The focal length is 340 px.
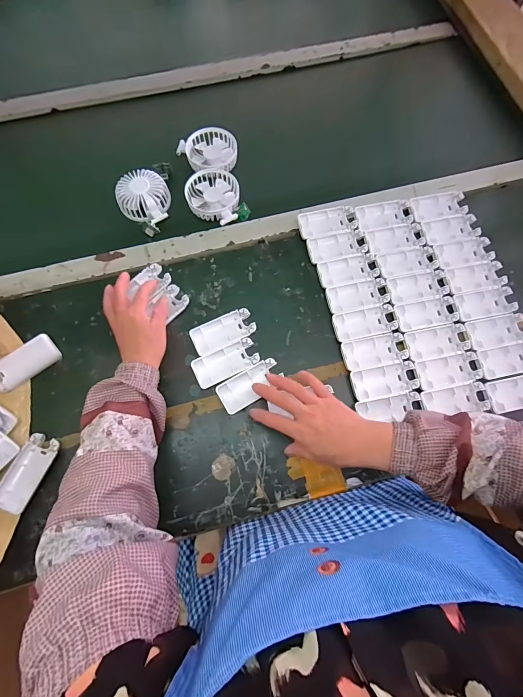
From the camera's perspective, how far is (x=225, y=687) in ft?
0.646

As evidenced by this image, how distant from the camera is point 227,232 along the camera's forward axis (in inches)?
22.18

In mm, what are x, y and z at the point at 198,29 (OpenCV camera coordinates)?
(-165, -837, 896)

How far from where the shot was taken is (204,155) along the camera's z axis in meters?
0.604

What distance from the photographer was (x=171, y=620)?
298mm

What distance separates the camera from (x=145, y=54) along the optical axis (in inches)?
35.01

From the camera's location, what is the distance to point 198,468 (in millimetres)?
468

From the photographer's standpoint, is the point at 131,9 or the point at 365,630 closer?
the point at 365,630

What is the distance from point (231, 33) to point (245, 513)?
117.8cm

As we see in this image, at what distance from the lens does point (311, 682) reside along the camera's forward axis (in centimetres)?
18.6

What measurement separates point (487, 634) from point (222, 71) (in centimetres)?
89.7

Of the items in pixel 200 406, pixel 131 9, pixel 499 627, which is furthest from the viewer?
pixel 131 9

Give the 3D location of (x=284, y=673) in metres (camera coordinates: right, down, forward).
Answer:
(0.013, 0.185, 0.194)

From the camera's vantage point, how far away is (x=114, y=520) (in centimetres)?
33.3

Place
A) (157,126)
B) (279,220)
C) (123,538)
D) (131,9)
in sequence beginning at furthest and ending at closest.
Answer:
(131,9) > (157,126) > (279,220) > (123,538)

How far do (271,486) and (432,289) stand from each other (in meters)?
0.387

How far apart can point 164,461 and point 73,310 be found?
0.269 meters

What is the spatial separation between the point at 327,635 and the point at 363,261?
478mm

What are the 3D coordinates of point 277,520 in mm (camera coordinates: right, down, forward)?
(20, 210, 416)

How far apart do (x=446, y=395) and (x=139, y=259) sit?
513 millimetres

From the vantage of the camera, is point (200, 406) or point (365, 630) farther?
point (200, 406)

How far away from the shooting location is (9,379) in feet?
1.570

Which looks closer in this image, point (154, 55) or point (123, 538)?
point (123, 538)
